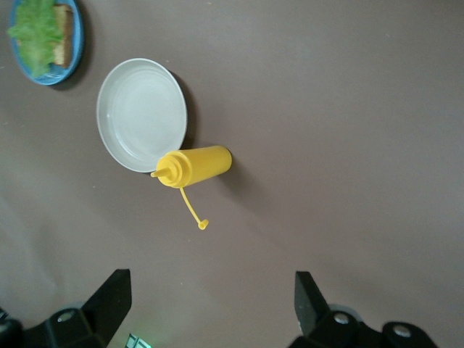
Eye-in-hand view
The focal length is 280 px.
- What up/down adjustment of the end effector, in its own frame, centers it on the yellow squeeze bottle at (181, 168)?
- up 4.7 cm
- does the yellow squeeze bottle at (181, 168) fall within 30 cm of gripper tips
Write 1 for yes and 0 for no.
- 1
